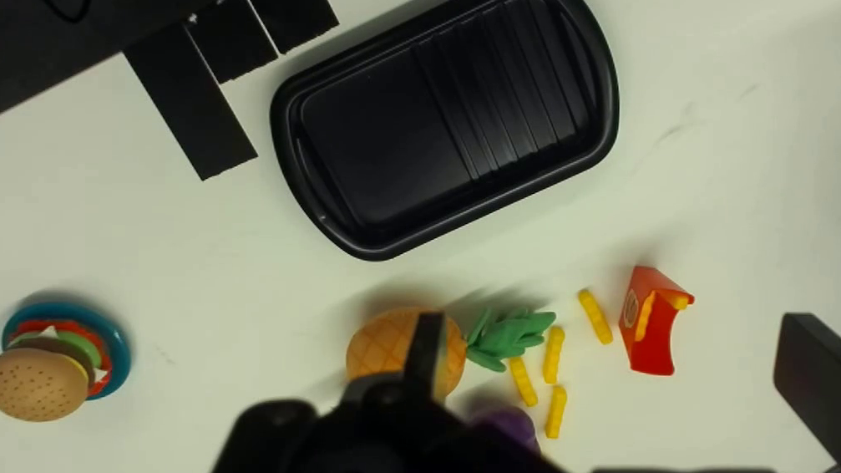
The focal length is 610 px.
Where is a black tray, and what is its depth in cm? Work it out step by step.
Location: (444, 114)
Edges: (291, 193), (607, 41)
Span in pixels = √((607 - 291)² + (193 - 41)²) = 351 px
Actual span ≈ 26.4 cm
Depth = focal length · actual span / span in pixels = 610 · 26.4 / 351 = 45.9 cm
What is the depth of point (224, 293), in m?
0.525
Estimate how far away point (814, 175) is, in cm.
52.2
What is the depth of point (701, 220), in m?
0.529
